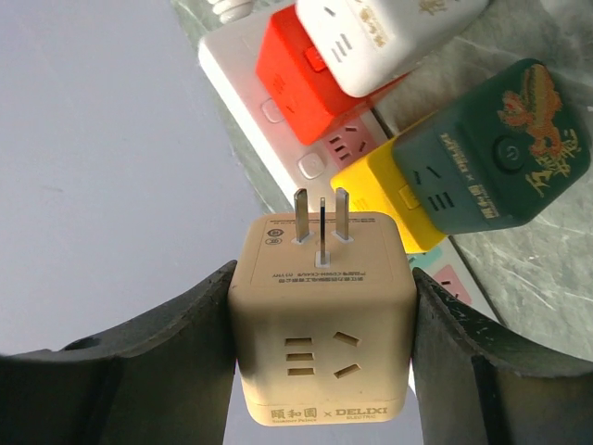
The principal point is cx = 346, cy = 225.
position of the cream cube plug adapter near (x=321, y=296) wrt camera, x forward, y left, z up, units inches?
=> (4.4, 0.3, -0.8)
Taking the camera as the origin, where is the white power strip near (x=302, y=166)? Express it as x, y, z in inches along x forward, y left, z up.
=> (10.0, 1.1, 1.5)
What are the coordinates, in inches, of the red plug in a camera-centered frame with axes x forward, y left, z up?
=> (8.2, 0.7, 2.5)
